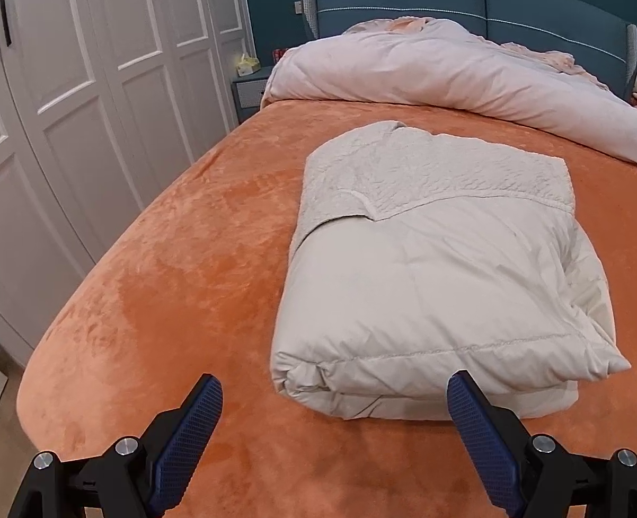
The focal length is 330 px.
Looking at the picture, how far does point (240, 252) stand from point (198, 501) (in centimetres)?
31.5

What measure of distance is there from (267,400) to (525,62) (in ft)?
3.794

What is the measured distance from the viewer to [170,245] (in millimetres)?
476

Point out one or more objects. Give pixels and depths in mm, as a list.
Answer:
- orange bed (164, 307): 378 mm
- pale padded coat (440, 275): 199 mm

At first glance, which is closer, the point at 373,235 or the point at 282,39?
the point at 373,235

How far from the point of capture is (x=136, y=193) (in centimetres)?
122.4

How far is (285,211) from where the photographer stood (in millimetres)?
507

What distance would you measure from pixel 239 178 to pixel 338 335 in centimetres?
48.9

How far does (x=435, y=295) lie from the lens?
191 millimetres

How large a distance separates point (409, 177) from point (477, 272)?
0.384 feet

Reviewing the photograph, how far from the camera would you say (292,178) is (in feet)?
1.928

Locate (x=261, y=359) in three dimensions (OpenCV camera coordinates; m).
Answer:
(-0.057, 0.098, 0.311)

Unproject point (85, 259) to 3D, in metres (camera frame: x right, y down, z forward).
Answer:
(-0.869, -0.022, 1.004)

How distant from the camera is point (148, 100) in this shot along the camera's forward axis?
117.2 centimetres

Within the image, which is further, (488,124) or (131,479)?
(488,124)

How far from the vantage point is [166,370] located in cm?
30.8

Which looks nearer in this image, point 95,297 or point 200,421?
point 200,421

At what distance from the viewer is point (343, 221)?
0.256 metres
